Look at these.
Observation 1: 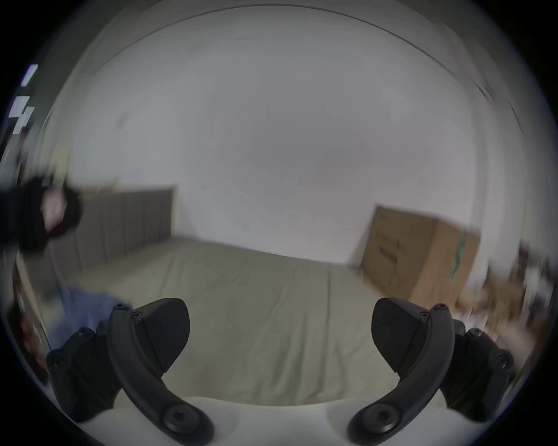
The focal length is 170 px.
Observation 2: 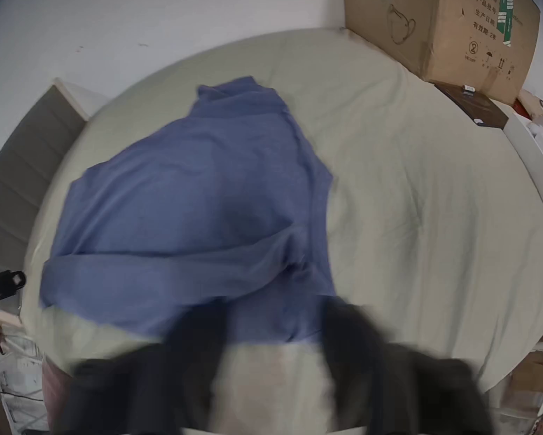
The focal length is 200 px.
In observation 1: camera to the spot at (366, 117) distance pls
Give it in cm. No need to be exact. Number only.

94

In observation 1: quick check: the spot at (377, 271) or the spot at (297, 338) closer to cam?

spot at (297, 338)

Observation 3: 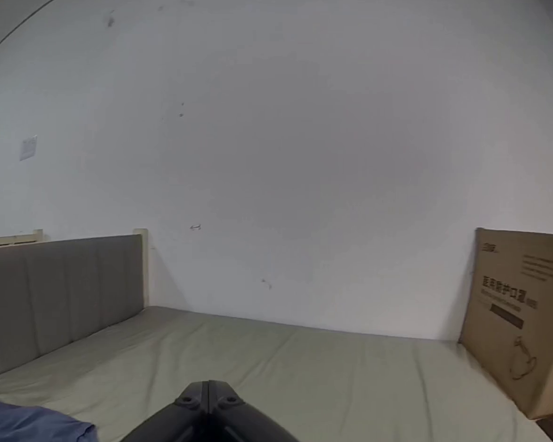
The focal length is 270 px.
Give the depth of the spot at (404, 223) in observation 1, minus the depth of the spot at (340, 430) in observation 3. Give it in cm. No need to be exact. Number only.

27

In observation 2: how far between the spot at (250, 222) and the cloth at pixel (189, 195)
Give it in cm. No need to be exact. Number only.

11

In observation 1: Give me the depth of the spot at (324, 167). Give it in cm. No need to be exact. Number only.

104

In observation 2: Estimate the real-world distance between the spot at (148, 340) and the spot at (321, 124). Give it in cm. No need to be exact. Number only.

39

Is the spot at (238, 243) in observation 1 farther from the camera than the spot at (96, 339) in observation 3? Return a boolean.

True

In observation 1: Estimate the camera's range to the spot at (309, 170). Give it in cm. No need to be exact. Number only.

105

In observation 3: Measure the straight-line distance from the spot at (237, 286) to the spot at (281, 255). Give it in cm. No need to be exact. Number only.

24

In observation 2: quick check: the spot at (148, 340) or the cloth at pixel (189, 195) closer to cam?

spot at (148, 340)

